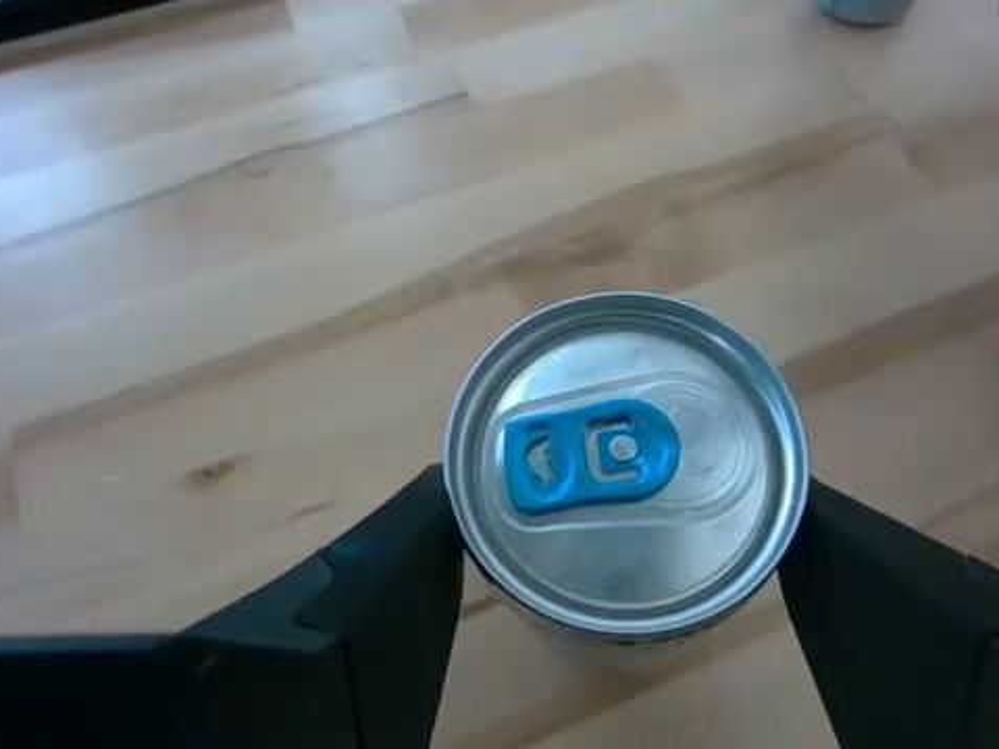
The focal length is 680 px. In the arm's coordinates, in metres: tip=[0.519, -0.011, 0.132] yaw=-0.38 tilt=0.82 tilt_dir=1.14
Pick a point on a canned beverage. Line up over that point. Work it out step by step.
Canned beverage: at (627, 469)
Where the gripper would land: (619, 498)
Offset right in the picture ≈ -0.001 m
Offset up in the picture ≈ 0.000 m
Picture right, in the arm's axes = (cos(yaw), sin(yaw)) = (cos(-0.38), sin(-0.38)) = (0.929, -0.371)
Picture up, in the arm's axes = (-sin(yaw), cos(yaw)) = (0.371, 0.929)
Move = offset right · picture right + offset up · picture up = -0.001 · (0.929, -0.371) + 0.000 · (0.371, 0.929) = (-0.001, 0.000) m
Target = tip + move = (0.519, -0.011) + (-0.001, 0.000) = (0.518, -0.011) m
Distance to move = √((-0.001)² + 0.000²) = 0.001 m
Lined up before moving (within 0.02 m)? 0.001 < 0.02, so yes
